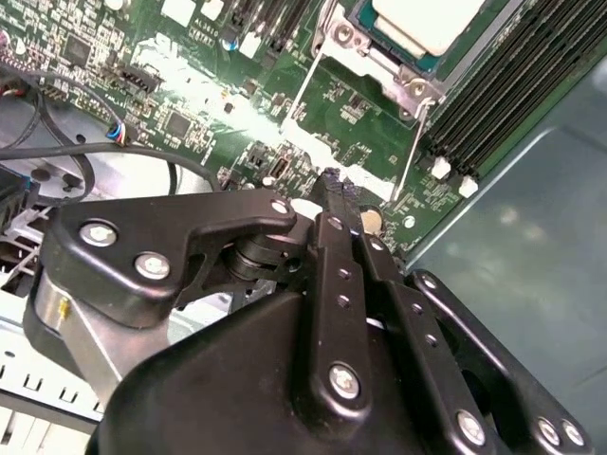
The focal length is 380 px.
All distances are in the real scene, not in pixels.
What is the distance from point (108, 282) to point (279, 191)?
167 millimetres

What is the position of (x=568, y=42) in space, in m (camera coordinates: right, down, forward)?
(0.128, -0.088, 0.179)

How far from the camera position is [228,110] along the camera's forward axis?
0.660 ft

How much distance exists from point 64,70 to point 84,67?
11 millimetres

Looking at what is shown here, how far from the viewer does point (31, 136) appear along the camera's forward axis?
0.670 feet

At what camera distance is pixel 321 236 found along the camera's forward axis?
11.1cm

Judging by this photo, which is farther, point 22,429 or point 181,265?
point 22,429

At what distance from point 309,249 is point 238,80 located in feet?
0.40

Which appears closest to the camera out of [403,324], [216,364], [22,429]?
[216,364]

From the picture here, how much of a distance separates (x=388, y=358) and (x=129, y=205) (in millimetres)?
66

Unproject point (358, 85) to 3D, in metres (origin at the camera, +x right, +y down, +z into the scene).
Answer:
(0.029, -0.072, 0.194)

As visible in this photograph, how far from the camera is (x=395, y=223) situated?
238mm

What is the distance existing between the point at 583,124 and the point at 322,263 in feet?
0.54

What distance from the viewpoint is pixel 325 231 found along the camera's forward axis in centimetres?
11.4

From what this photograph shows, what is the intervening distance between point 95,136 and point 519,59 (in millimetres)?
237

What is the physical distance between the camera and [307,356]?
0.07 m

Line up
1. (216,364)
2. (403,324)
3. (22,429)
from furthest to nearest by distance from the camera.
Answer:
(22,429), (403,324), (216,364)

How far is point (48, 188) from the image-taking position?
0.23m

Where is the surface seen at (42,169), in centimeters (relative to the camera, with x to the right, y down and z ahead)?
(-16.7, -3.6, 23.9)

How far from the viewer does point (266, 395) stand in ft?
0.20

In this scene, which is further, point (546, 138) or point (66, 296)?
point (546, 138)

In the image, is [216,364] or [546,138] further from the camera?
[546,138]

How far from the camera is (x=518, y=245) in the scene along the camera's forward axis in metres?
0.19
